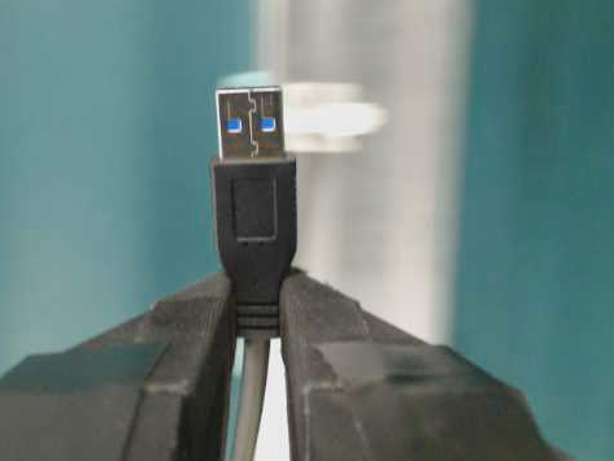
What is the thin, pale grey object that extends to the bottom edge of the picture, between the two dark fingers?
A cable
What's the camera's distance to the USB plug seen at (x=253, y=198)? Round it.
about 14 cm
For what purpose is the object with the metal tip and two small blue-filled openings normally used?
It is normally used to connect electronic devices for transferring data or supplying power.
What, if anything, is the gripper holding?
A black USB plug
